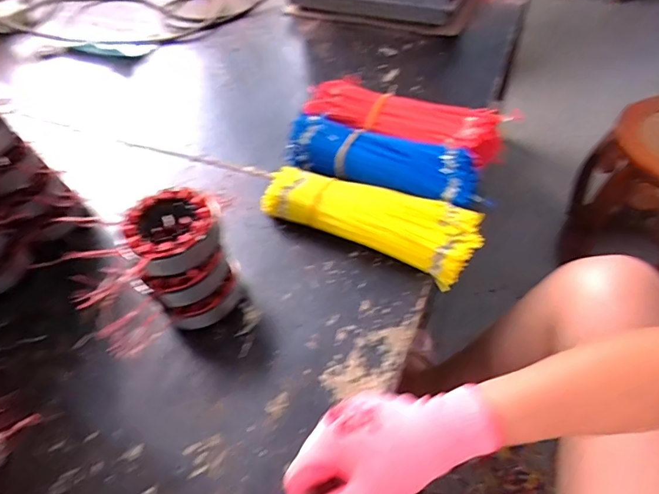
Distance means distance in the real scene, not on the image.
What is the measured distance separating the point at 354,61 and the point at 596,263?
516 millimetres

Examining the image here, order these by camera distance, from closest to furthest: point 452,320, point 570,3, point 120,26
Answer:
point 120,26 < point 452,320 < point 570,3

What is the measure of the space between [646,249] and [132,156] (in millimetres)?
1152

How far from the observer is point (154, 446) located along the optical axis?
0.408m

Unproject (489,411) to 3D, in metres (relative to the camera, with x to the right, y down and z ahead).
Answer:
(0.107, 0.110, 0.300)

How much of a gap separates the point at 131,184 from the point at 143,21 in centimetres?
49.3

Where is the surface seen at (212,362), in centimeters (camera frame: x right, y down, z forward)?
(-11.5, 11.4, 45.3)

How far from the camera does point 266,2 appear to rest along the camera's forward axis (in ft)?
2.970

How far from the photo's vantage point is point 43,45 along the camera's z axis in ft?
2.856

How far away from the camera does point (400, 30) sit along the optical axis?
0.832 m

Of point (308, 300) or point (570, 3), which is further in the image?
point (570, 3)

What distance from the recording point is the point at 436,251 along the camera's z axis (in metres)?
0.469

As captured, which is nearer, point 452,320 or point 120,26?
point 120,26

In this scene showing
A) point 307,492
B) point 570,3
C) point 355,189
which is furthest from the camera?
point 570,3

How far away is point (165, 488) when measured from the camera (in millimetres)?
383

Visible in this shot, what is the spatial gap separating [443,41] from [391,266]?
52.7 cm

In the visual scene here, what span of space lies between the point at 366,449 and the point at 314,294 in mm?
212

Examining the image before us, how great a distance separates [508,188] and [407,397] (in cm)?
92.1

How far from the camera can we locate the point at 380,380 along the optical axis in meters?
0.422

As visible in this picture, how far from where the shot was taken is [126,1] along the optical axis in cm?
98.6

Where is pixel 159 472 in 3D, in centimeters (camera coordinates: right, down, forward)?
(-14.4, 19.2, 39.2)

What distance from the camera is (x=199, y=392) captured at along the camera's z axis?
43.6 centimetres

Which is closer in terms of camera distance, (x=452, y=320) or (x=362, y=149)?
(x=362, y=149)
